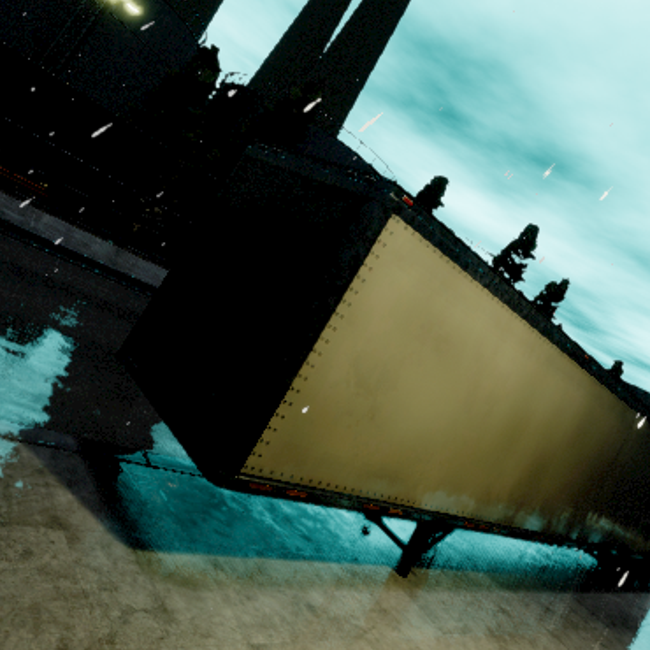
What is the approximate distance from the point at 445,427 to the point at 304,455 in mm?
1872

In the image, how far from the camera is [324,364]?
500 cm

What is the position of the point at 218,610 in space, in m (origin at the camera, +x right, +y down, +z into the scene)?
(-0.75, 2.20, 4.93)

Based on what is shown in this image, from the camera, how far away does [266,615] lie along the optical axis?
5.17m

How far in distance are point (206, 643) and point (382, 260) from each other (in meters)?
3.12

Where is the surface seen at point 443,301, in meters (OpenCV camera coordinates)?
(1.23, -0.24, 5.57)

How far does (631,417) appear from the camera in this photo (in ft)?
31.4

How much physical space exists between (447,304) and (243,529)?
317cm

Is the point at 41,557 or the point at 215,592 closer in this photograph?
the point at 41,557

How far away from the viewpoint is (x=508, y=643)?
6998 millimetres

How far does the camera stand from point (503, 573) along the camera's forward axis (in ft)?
30.9

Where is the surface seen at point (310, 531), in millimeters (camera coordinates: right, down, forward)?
(-82, 2423, 7191)

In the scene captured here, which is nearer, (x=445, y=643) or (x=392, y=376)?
(x=392, y=376)

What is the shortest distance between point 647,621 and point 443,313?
32.6 ft

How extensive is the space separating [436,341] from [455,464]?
72.8 inches

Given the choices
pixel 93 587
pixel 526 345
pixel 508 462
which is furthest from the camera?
pixel 508 462

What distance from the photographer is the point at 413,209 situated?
494 cm

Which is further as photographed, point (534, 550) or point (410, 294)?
point (534, 550)

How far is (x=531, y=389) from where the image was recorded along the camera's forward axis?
718cm

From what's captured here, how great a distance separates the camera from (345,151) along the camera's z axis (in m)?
46.2

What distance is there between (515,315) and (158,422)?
5.37 m

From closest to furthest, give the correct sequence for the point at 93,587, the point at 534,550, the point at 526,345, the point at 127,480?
the point at 93,587 < the point at 127,480 < the point at 526,345 < the point at 534,550

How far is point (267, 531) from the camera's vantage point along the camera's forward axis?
6.64 m
